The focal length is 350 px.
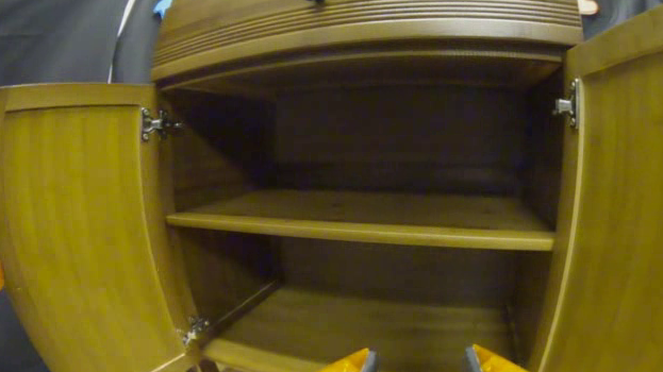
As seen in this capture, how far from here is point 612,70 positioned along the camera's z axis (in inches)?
7.08

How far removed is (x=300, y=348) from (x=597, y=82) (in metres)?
0.600

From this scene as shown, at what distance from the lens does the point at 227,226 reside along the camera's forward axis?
416 mm

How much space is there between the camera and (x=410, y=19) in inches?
11.78

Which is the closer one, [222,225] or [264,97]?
[222,225]

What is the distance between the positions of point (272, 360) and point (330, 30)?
54.2cm

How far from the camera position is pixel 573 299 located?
0.244 m

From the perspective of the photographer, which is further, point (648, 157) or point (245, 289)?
point (245, 289)

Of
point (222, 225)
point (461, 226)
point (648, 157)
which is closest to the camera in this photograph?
point (648, 157)

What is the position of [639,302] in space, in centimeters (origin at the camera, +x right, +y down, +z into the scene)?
(19.6, 8.4, 14.2)

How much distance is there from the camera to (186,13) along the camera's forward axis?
0.413 metres

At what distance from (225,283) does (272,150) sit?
304mm

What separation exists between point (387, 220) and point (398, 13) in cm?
26.4

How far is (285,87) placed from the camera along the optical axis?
57.8cm

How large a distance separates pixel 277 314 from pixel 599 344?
59.1 centimetres

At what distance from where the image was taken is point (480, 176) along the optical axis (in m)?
0.540

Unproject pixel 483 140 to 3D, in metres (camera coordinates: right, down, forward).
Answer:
(0.253, -0.092, 0.532)

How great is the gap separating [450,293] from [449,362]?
189 millimetres

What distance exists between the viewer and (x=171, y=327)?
0.468 meters

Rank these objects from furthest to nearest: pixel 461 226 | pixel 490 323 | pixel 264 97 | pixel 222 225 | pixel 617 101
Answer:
1. pixel 264 97
2. pixel 490 323
3. pixel 222 225
4. pixel 461 226
5. pixel 617 101

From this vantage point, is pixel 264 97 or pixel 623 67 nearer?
pixel 623 67

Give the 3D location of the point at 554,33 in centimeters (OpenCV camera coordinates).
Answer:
(20.0, -17.8, 24.7)

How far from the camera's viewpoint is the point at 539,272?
36.8 centimetres
